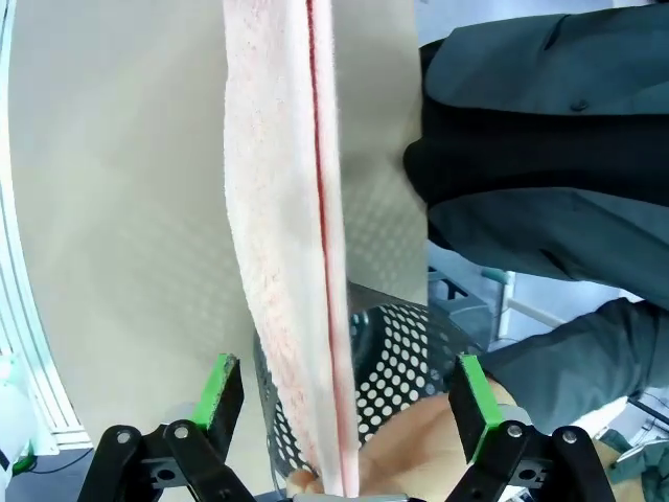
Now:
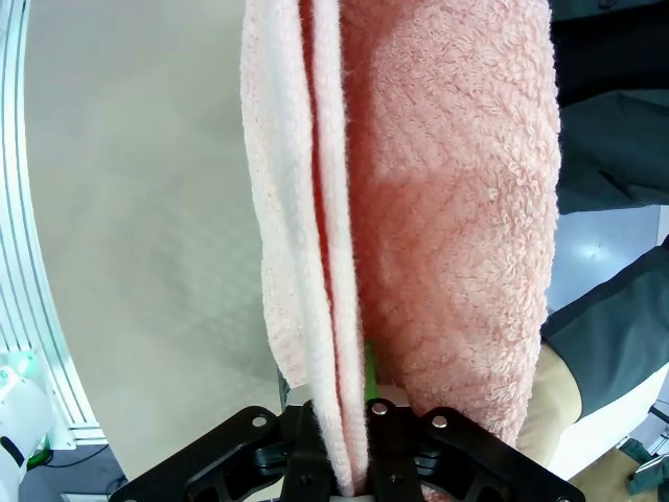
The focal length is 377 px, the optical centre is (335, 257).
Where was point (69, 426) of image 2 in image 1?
[51, 430]
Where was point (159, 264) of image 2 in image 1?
[138, 263]
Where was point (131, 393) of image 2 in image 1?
[112, 393]
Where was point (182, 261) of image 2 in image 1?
[160, 261]
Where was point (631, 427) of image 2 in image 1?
[610, 419]
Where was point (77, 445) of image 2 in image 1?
[60, 449]
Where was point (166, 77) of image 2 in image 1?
[144, 83]
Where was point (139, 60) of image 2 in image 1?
[118, 66]
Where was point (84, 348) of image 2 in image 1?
[66, 349]
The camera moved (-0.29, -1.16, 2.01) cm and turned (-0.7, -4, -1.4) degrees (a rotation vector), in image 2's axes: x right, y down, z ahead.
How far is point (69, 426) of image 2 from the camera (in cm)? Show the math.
Same point in image 1: (51, 430)
Lens distortion: too large to triangulate
Depth by eye: about 58.2 cm
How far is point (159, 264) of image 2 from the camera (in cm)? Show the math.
Same point in image 1: (138, 263)
Lens distortion: too large to triangulate
Depth by eye: about 43.8 cm
